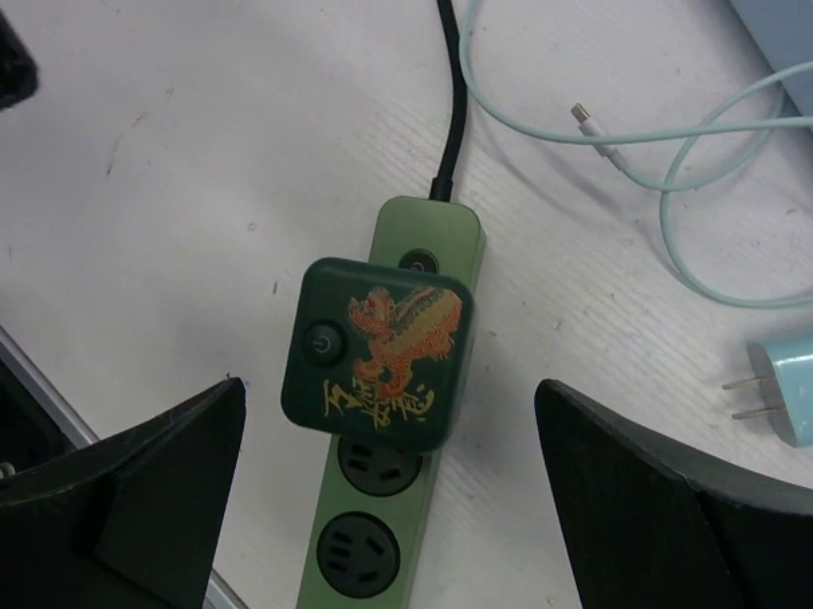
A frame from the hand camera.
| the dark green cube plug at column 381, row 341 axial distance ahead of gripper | 0.8 in |
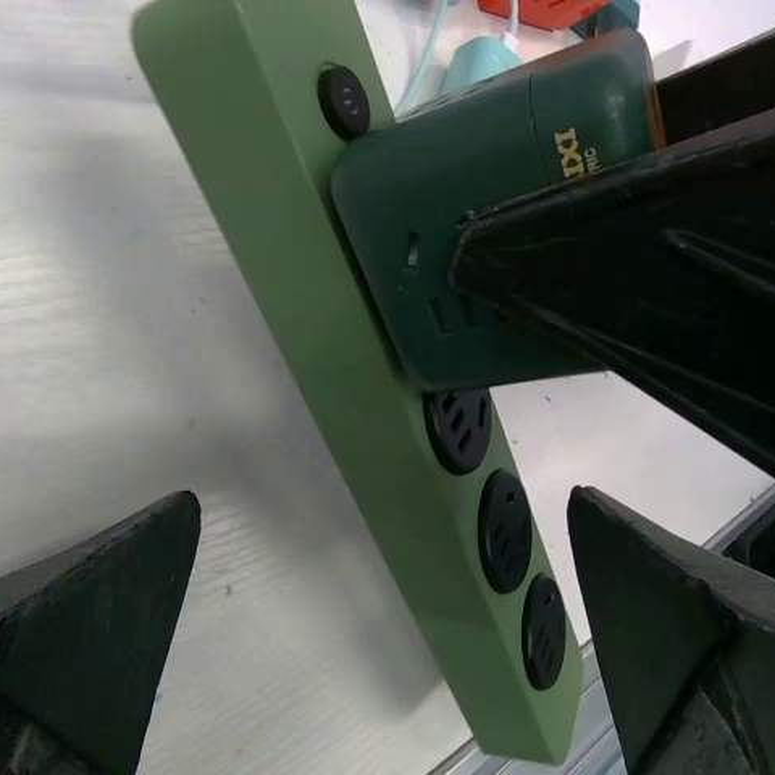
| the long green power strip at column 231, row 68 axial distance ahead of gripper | 1.6 in |
